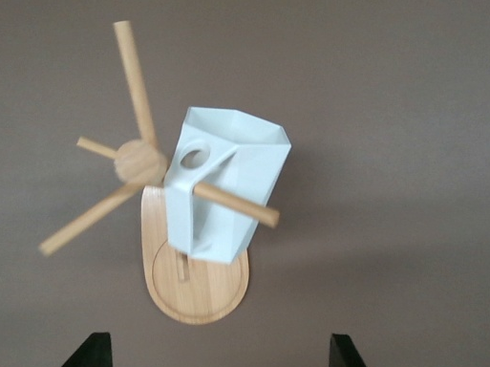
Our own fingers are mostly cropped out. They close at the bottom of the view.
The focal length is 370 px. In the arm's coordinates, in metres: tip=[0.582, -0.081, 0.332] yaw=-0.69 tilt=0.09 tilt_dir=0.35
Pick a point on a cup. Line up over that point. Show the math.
Cup: at (236, 170)
Spot straight below the gripper: (225, 260)
Offset right in the picture ≈ 0.011 m
Offset up in the picture ≈ 0.091 m
Picture right, in the arm's axes = (cos(yaw), sin(yaw)) = (cos(-0.69), sin(-0.69)) = (0.771, -0.637)
Picture up, in the arm's axes = (-sin(yaw), cos(yaw)) = (0.637, 0.771)
Move = offset right × picture right + offset up × picture up = 0.011 × (0.771, -0.637) + 0.091 × (0.637, 0.771) = (0.066, 0.063) m
Goal = tip + move = (0.582, -0.081) + (0.066, 0.063) = (0.648, -0.018) m
Length of the move = √(0.066² + 0.063²) = 0.091 m
Lined up already (within 0.02 m)? 0.091 ≥ 0.02, so no
